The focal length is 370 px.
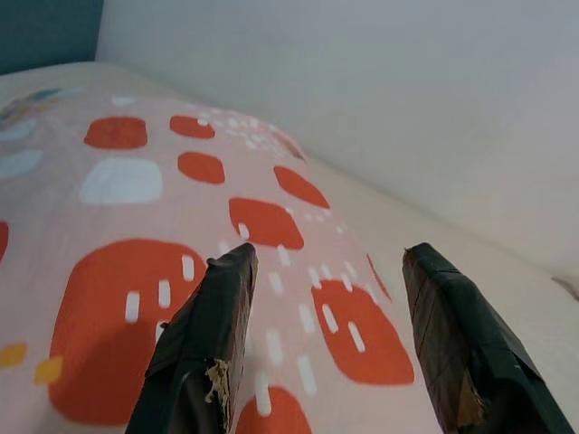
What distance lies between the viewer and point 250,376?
6.14 inches

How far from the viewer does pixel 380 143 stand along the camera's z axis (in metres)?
0.832

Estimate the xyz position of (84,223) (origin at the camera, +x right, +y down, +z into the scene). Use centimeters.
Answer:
(-10.9, 0.6, 19.4)

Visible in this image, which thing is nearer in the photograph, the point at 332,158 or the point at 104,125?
the point at 104,125

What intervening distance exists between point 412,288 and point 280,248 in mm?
139

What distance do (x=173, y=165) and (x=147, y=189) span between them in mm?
39

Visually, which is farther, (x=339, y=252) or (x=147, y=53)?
(x=147, y=53)

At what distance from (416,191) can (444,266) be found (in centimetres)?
81.9

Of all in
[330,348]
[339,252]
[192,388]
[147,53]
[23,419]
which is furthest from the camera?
[147,53]

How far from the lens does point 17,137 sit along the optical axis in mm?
275

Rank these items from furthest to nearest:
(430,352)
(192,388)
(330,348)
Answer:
(330,348) → (430,352) → (192,388)

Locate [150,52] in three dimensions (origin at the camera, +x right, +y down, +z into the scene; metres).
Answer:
(-0.311, -0.360, 0.820)

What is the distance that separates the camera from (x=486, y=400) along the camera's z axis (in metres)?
0.064

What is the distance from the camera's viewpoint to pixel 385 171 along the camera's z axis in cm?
85.4

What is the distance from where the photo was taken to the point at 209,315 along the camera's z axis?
2.85 inches

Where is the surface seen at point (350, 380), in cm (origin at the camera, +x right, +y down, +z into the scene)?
(3.0, 8.1, 17.8)

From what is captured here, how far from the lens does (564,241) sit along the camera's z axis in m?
0.877

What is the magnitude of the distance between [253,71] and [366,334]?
71.9 centimetres

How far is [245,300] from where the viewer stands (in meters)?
0.088

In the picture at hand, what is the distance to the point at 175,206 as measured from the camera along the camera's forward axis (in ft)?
0.738

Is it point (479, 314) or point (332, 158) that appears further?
point (332, 158)

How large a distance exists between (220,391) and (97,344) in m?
0.100

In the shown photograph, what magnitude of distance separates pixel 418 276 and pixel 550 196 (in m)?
0.936
